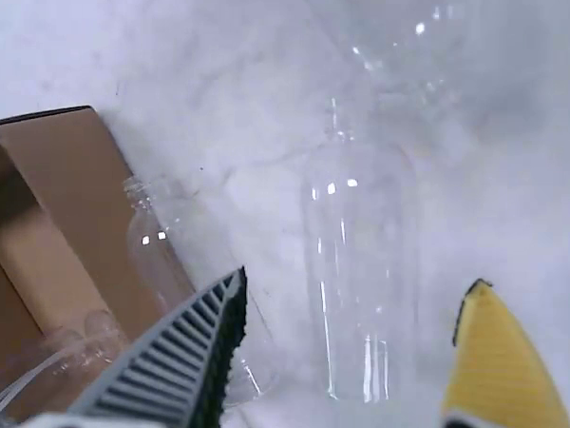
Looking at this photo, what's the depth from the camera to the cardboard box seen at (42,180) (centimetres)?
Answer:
18.3 centimetres
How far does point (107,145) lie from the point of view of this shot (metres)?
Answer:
0.219 metres
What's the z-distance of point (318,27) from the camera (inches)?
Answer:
6.6 inches
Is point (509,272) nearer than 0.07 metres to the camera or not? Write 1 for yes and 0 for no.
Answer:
0
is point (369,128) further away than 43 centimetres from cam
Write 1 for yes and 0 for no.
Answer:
0
